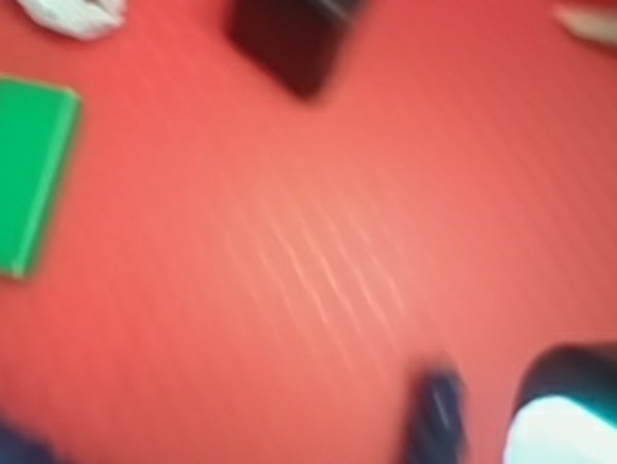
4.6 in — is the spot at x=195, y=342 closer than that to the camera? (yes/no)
no
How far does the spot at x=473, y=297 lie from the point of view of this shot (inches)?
9.4
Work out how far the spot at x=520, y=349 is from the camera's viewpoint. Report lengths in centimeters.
23.8
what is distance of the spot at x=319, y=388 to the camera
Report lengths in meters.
0.226
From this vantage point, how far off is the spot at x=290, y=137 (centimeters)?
23.7
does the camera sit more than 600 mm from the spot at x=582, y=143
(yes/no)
no
